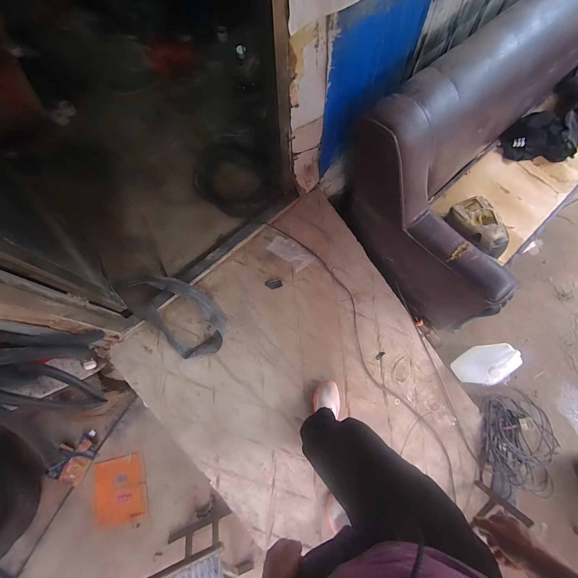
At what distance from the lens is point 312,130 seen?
41.18 inches

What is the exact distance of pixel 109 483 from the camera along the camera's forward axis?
1311 mm

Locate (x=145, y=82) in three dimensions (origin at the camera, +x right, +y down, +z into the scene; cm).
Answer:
(-79.6, -114.7, 163.2)

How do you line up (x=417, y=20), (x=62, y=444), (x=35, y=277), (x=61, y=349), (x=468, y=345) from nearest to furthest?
(x=35, y=277) < (x=61, y=349) < (x=417, y=20) < (x=62, y=444) < (x=468, y=345)

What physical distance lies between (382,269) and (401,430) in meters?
0.730

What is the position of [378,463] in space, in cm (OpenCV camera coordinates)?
(21.5, 41.8, 70.3)

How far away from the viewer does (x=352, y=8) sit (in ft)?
2.511

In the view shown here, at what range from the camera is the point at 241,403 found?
1.175m

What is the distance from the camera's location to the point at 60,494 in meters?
1.282

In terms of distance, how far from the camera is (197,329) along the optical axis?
46.01 inches

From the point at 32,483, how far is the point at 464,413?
6.290ft

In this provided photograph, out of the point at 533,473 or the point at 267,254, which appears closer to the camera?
the point at 267,254

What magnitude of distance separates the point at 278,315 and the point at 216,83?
49.13 inches

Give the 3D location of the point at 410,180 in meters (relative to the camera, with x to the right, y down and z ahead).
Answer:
(0.433, -0.388, 1.050)

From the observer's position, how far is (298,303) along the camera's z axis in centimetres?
125.4

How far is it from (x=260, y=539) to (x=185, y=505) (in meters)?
0.401

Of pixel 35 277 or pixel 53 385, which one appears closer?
pixel 35 277

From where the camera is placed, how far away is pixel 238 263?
121.6cm

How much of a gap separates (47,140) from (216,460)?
162.3 cm

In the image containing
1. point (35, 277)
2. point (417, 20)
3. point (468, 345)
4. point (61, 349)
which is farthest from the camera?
point (468, 345)

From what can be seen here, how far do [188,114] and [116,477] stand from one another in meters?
1.742

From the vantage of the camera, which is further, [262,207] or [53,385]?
[262,207]

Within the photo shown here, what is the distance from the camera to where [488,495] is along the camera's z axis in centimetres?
129.9
